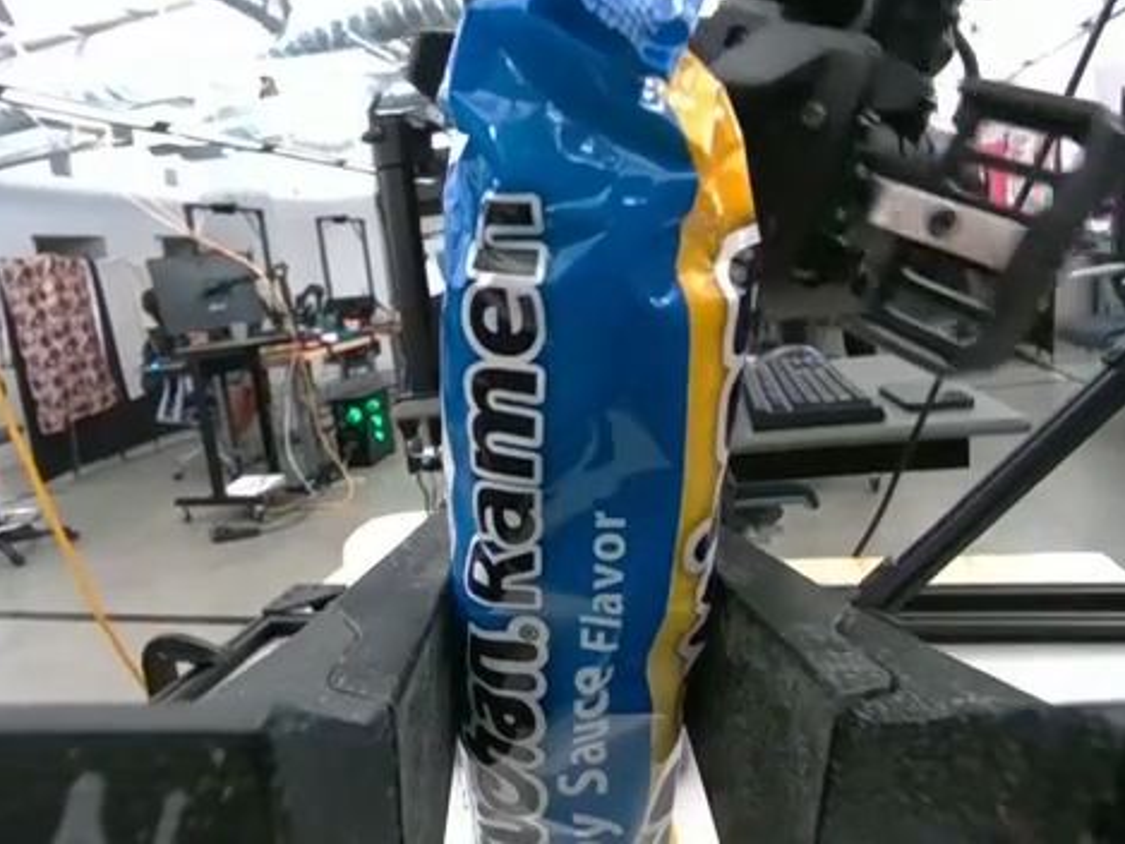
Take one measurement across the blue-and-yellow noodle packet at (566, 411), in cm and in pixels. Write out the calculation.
Physical span ≈ 2.6 cm
Edge pixels: (444, 410), (724, 413)
Span in pixels = √((724 - 444)² + (413 - 410)²) = 280 px
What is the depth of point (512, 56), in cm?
6.3
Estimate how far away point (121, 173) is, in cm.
529.6
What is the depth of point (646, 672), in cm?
7.9
